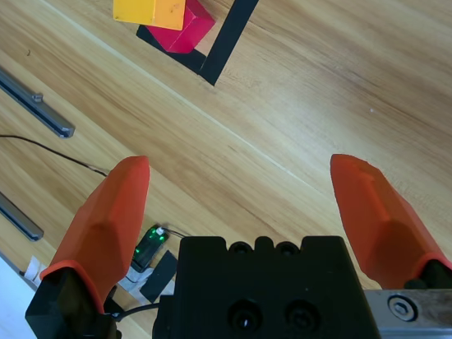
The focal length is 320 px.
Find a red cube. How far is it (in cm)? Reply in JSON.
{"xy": [179, 42], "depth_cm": 27.7}
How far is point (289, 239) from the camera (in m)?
0.319
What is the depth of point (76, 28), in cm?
36.0
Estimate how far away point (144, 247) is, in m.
0.380
